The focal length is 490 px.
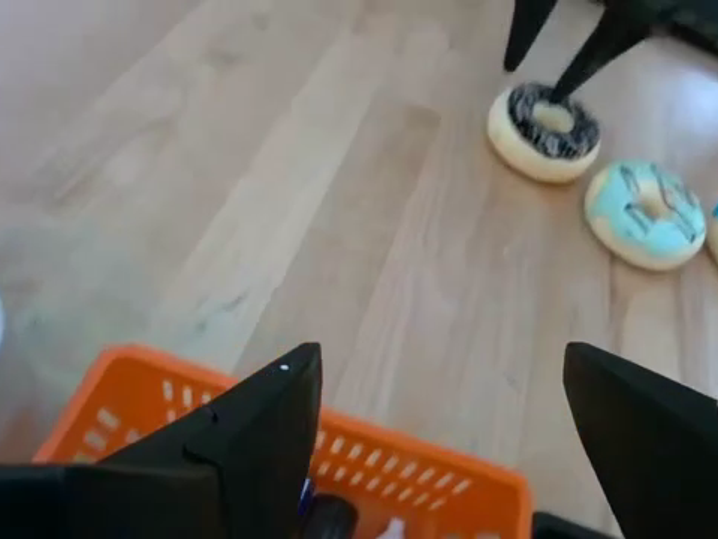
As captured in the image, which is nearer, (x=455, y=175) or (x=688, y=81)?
(x=455, y=175)

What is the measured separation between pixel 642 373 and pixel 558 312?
20.7cm

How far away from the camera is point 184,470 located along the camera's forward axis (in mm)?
56

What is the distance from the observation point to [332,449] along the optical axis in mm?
179

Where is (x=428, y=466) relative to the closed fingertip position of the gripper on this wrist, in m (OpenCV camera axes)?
(0.007, 0.051, 0.065)

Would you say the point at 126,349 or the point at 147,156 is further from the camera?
the point at 147,156

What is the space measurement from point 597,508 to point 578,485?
0.52 inches

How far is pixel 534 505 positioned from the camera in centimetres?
21.9

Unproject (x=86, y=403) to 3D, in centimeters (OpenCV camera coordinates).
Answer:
(-8.4, 4.1, 15.6)

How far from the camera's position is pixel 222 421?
0.07 metres

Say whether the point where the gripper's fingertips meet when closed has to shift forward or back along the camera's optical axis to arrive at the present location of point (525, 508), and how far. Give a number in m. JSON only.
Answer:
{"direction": "forward", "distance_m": 0.056}

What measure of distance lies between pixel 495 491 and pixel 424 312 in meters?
0.11

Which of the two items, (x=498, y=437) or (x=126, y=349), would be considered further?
(x=498, y=437)

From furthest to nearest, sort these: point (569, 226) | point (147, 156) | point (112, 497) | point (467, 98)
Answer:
point (467, 98), point (569, 226), point (147, 156), point (112, 497)

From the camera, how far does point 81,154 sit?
0.885 ft

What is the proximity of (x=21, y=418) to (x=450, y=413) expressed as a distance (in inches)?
6.73

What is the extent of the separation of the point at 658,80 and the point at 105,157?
47.4cm

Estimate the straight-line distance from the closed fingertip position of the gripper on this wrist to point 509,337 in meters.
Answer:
0.17

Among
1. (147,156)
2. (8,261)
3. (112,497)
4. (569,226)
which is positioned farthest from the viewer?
(569,226)

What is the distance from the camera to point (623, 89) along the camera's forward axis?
421 mm

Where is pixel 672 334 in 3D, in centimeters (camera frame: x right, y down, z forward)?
(19.7, 4.1, 28.7)

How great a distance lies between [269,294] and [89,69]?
0.18m

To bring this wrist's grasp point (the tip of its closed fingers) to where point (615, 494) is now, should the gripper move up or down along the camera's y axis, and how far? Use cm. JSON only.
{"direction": "down", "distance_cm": 2.0}

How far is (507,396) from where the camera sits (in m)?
0.24

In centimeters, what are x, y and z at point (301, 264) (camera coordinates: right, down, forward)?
(-3.0, -0.3, 26.1)

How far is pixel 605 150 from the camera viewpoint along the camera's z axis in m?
0.37

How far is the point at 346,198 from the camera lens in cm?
29.1
